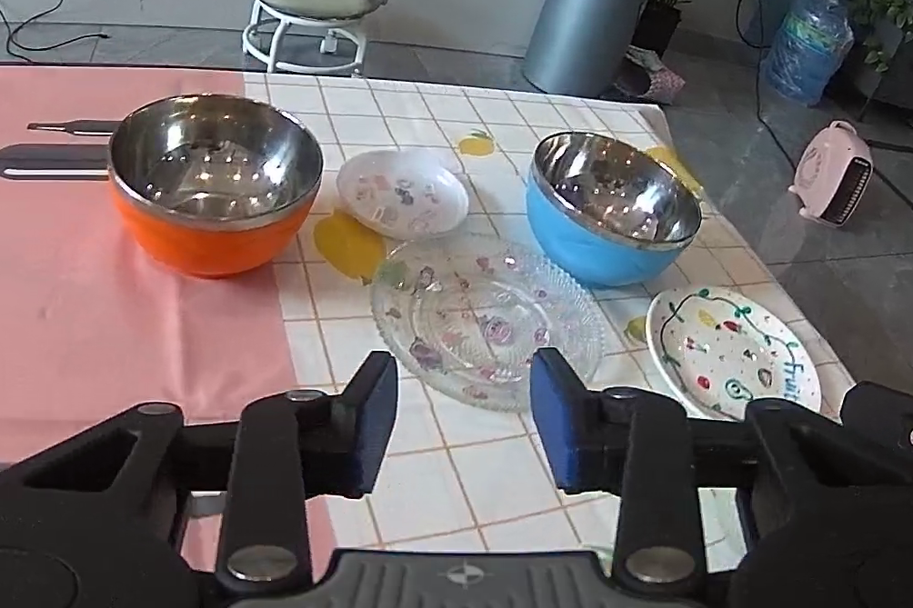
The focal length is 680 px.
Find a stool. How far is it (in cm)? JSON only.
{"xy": [315, 7], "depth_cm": 125.3}
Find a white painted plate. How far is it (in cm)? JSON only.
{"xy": [731, 352], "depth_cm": 44.1}
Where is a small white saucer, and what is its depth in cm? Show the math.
Location: (402, 194)
Edge pixels: (340, 198), (468, 192)
Span in pixels = sqrt((468 - 340)**2 + (198 - 192)**2) = 128 px
Physical span ~ 9.3 cm
Depth = focal length * physical span / span in pixels = 680 * 9.3 / 128 = 49.4 cm
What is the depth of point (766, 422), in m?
0.09
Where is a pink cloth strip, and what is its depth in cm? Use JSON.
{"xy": [5, 306], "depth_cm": 30.7}
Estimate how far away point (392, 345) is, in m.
0.36
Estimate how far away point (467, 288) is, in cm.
42.8
